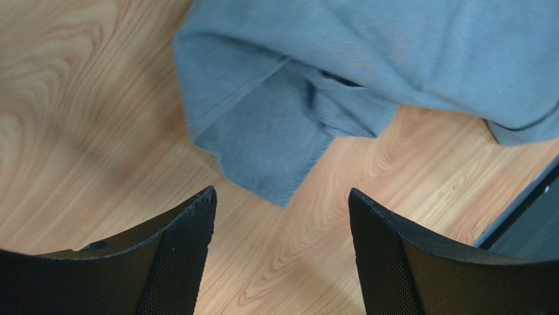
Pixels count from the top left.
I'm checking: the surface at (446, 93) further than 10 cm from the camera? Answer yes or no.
yes
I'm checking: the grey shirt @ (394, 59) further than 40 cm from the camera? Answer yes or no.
no
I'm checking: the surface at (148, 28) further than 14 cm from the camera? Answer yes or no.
yes
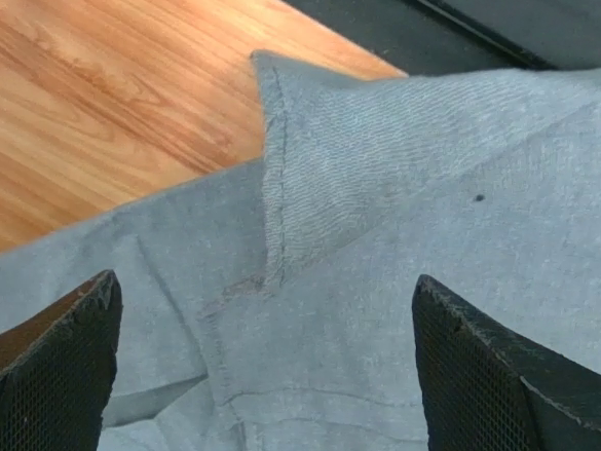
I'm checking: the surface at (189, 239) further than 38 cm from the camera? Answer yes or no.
no
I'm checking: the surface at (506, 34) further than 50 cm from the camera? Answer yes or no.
no
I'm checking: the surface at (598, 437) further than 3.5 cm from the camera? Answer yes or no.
yes
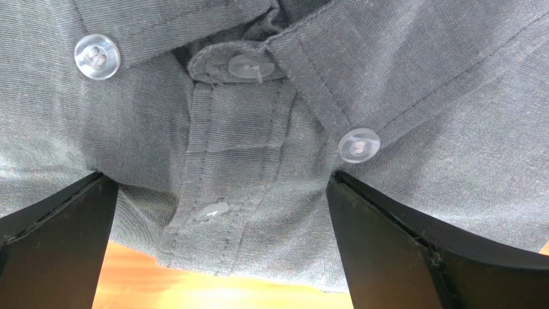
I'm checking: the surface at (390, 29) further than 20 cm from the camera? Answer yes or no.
no
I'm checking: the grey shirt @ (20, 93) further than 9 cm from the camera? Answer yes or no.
yes
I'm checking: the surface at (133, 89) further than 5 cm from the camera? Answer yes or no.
yes
